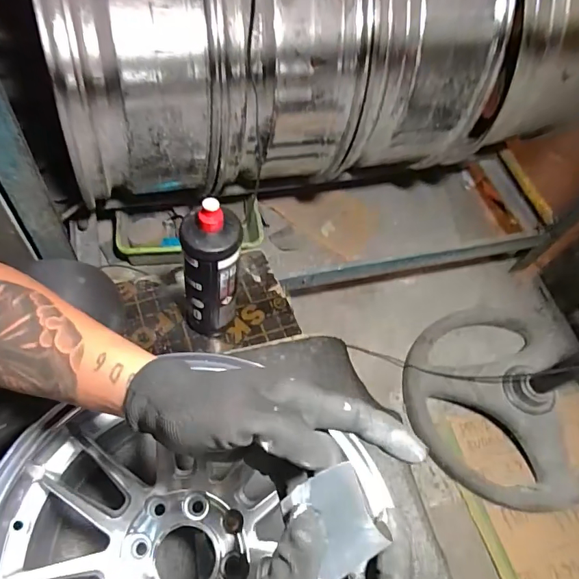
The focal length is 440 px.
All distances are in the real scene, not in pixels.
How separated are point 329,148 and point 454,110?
220 millimetres

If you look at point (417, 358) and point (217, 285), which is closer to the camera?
point (217, 285)

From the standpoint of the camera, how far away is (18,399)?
389 millimetres

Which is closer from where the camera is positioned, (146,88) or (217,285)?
(217,285)

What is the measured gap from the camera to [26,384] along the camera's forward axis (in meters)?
0.296

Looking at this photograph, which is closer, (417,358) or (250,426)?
(250,426)

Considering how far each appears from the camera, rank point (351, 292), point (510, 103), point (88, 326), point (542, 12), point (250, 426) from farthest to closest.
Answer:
point (351, 292) → point (510, 103) → point (542, 12) → point (88, 326) → point (250, 426)

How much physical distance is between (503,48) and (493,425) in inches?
27.00

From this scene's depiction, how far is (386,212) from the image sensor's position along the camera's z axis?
1.214 m

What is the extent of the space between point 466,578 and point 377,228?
77.9cm

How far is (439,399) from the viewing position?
0.929 meters

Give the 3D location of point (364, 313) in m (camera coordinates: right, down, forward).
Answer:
(0.162, 0.061, 1.018)

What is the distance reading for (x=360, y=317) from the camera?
1.010 m

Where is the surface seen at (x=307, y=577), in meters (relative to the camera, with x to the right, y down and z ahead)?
(0.009, 0.148, 0.215)

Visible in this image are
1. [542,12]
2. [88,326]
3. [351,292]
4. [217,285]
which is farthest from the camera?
[351,292]

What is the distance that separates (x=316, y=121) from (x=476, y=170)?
2.246ft

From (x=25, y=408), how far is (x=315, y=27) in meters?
0.643

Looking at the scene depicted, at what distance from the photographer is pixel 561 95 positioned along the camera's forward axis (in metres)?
0.890

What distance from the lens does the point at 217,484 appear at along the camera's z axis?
432 mm

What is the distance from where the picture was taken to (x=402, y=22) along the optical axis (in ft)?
2.462

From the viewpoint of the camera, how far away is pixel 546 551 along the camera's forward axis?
31.71 inches

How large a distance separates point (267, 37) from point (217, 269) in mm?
405

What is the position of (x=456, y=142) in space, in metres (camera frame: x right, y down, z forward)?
(0.321, -0.284, 0.943)
